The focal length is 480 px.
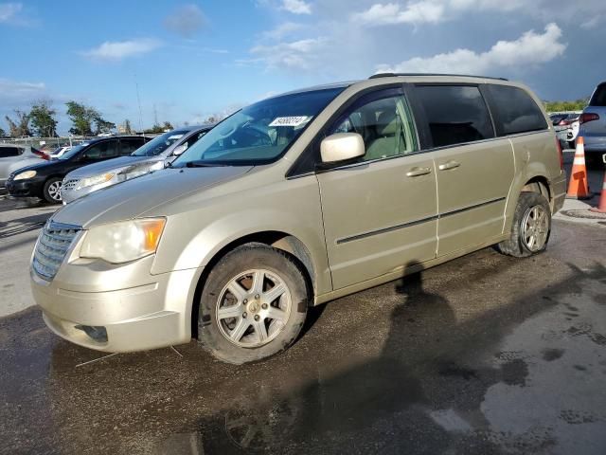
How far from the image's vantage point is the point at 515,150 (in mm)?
4590

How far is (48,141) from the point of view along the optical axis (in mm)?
33156

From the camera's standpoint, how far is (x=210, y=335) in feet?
9.50

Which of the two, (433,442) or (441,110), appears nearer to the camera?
(433,442)

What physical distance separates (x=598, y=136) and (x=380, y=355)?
9050 mm

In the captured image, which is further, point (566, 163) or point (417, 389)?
point (566, 163)

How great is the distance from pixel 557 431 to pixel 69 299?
2.63 m

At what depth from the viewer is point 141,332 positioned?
271 cm

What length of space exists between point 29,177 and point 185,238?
11.0 meters

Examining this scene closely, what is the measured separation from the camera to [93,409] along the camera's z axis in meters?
2.73

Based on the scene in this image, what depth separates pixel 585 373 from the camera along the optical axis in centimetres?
279

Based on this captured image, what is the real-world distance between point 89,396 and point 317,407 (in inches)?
53.9

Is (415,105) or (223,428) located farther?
(415,105)

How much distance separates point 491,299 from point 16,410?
3462mm

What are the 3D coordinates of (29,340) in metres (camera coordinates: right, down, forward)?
(-2.10, 0.87, 3.71)

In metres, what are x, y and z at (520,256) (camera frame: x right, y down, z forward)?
(2.22, 0.30, 4.95)

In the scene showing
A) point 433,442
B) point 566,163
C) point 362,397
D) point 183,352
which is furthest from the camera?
point 566,163

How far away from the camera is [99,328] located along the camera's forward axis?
2754 mm

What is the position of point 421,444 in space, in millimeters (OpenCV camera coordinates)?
(552, 1005, 2246)

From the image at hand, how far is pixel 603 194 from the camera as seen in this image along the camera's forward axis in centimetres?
696

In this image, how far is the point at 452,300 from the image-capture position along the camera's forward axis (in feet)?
13.1

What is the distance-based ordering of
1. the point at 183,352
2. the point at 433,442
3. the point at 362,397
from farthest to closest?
the point at 183,352, the point at 362,397, the point at 433,442

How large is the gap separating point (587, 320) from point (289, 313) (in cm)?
217
